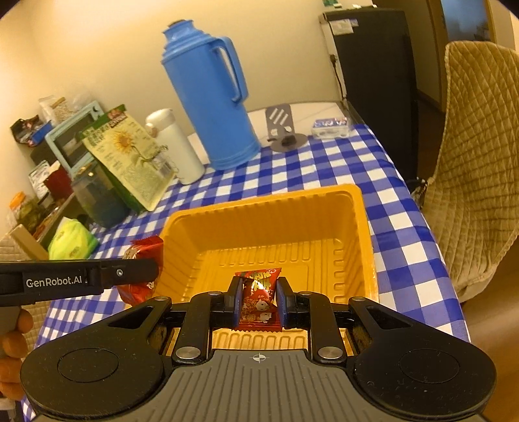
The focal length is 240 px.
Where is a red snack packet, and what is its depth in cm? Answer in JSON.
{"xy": [258, 315], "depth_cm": 12.8}
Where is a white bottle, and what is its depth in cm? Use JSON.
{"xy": [161, 125], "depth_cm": 45.1}
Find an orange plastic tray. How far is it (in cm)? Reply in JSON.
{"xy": [314, 233], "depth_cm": 30.6}
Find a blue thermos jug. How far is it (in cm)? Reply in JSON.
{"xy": [211, 90], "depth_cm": 42.5}
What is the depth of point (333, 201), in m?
0.28
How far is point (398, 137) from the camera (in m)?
0.81
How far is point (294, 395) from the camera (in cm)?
4.3
